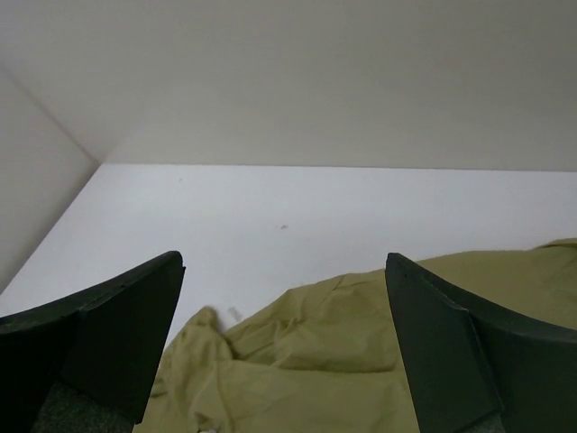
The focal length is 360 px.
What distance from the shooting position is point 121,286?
0.327ft

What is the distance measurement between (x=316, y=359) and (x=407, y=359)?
330mm

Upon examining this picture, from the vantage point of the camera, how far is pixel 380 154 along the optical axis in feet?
1.995

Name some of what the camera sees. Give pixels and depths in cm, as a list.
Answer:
- fabric (361,361): 41.6 cm

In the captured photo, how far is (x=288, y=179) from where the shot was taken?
2.247ft

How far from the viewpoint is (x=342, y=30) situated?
0.447 m

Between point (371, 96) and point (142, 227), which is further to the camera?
point (142, 227)

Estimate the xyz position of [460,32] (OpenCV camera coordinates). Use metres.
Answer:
(0.191, -0.212, 0.409)

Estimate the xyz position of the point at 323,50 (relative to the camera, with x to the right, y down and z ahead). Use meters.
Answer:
(0.036, -0.221, 0.479)

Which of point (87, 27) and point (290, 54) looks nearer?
point (290, 54)

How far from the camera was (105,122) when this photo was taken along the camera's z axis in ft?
2.497

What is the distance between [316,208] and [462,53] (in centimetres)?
31.6

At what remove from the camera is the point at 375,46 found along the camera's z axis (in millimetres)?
452

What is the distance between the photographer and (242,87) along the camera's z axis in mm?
574

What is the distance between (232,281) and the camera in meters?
0.582

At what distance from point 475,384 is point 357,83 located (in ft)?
1.600

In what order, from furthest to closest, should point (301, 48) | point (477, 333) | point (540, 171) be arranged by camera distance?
point (540, 171), point (301, 48), point (477, 333)

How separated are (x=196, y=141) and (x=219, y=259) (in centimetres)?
26.2
